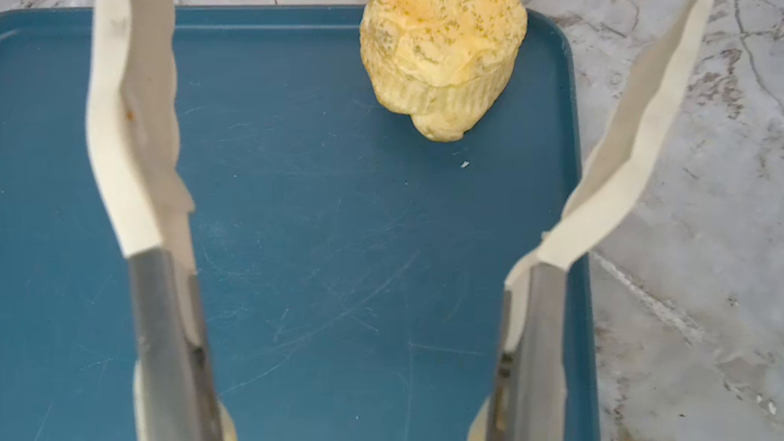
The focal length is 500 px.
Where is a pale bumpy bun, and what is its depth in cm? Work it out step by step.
Location: (447, 18)
Opposite edges: (363, 16), (512, 68)
Apparent span = sqrt((512 - 363)^2 + (68 - 16)^2) = 158 px
Actual span: about 7.6 cm
Depth = focal length * actual span / apparent span = 500 * 7.6 / 158 = 24.1 cm
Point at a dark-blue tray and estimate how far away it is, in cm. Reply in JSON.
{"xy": [363, 231], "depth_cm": 26.0}
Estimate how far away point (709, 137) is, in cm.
26.9
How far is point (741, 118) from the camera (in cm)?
27.1
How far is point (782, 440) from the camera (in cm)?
22.1
